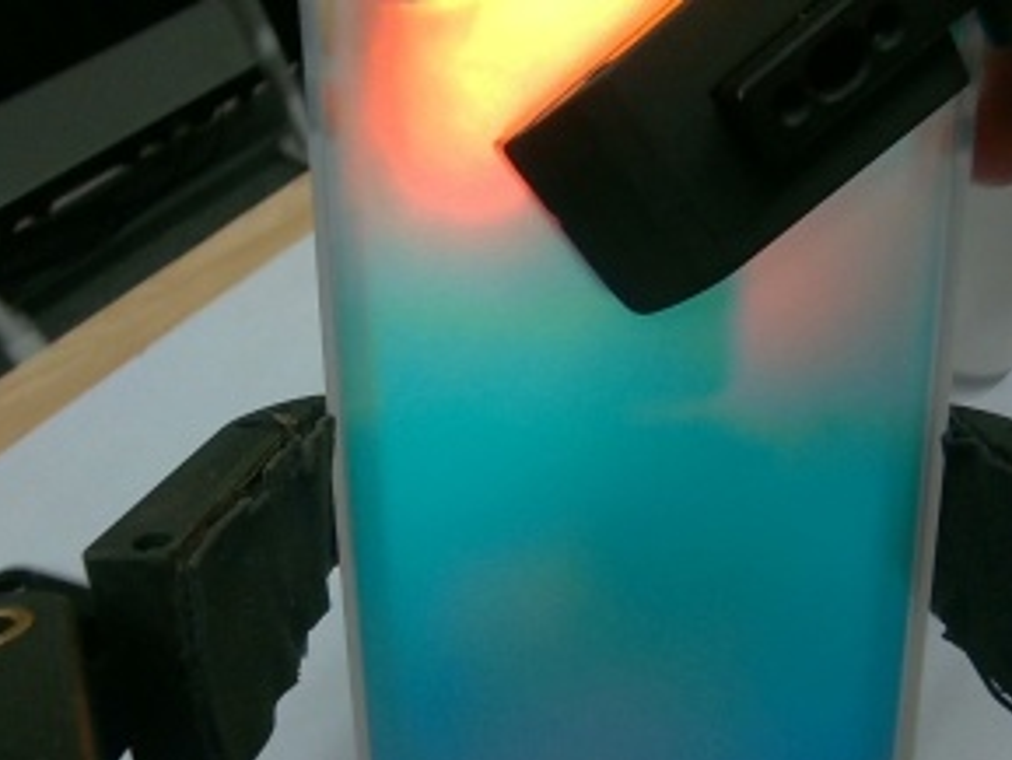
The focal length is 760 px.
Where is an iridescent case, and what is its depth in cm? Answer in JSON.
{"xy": [639, 481], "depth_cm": 8.4}
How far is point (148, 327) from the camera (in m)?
0.43
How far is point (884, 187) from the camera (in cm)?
7.7
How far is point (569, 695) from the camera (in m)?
0.09
